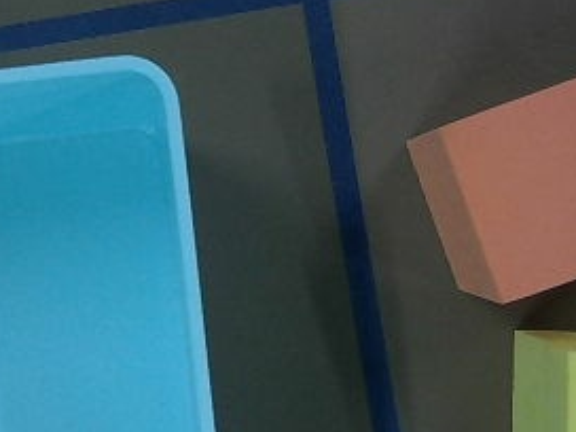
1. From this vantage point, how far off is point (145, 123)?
14.3 inches
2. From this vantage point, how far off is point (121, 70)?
10.8 inches
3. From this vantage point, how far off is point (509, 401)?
15.3 inches
